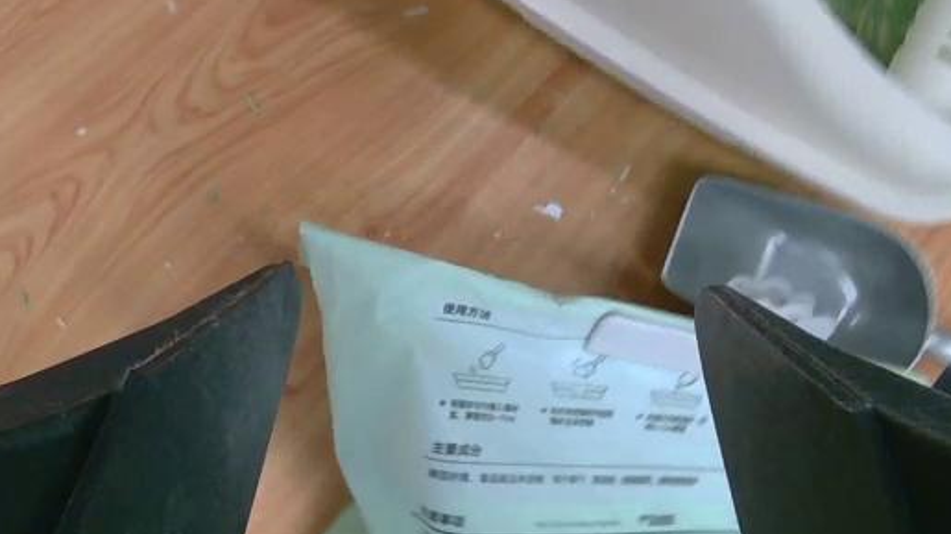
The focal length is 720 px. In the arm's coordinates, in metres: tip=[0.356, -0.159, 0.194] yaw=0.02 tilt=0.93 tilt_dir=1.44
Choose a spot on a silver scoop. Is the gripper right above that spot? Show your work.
Silver scoop: pixel (822, 267)
Spot straight below the gripper: (436, 262)
Offset right in the picture ≈ 0.210 m
Offset up in the picture ≈ -0.003 m
Picture right, in the arm's axes = (cos(yaw), sin(yaw)) = (cos(0.02), sin(0.02)) = (1.000, 0.020)
Picture up, in the arm's axes = (-sin(yaw), cos(yaw)) = (-0.020, 1.000)
Move = offset right · picture right + offset up · picture up = 0.210 · (1.000, 0.020) + (-0.003) · (-0.020, 1.000) = (0.210, 0.001) m
New position = tip + move = (0.356, -0.159) + (0.210, 0.001) = (0.566, -0.158) m
Length of the move = √(0.210² + 0.001²) = 0.210 m
Lined up (within 0.02 m)? 0.210 ≥ 0.02, so no
